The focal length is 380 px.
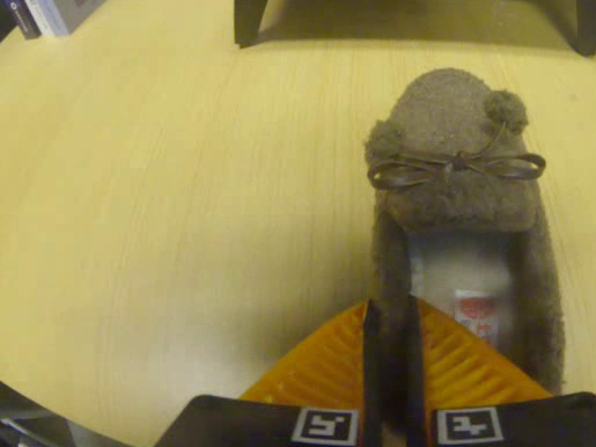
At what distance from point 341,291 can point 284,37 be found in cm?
23.4

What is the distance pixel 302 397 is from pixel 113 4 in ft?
1.677

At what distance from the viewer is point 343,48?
10.49 inches

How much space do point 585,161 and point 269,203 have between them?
0.211m

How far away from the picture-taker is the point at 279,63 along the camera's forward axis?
0.885 ft

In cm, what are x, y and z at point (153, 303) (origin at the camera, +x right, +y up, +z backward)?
(-8.7, -5.6, -21.0)

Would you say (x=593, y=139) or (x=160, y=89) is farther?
(x=160, y=89)

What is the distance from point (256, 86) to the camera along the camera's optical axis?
0.263 metres

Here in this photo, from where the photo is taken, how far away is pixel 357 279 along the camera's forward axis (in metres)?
0.198

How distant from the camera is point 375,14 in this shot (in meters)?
0.280

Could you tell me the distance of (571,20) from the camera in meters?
0.253

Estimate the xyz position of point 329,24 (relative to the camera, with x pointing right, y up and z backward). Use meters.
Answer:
(0.018, 0.191, -0.281)

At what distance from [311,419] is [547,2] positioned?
1.462 feet

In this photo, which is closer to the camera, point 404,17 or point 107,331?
point 107,331

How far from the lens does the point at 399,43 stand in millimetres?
262

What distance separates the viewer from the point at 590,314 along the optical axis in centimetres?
16.1

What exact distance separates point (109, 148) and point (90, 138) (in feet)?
0.093

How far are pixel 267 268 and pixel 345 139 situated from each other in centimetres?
10.3

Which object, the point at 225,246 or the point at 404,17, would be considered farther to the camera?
the point at 404,17

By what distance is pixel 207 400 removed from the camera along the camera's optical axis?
0.286 ft

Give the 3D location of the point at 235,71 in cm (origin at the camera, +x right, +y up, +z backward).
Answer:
(-5.5, 13.2, -27.3)
